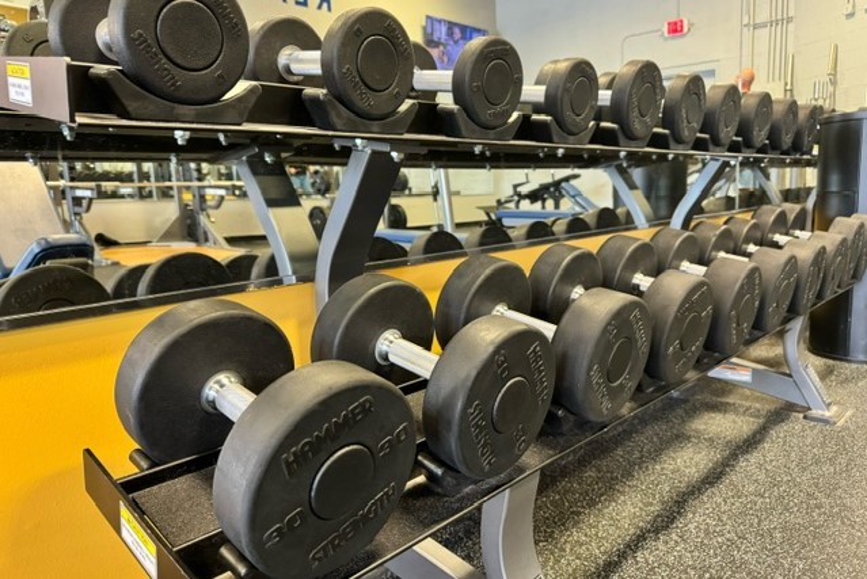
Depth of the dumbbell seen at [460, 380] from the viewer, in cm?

68.9

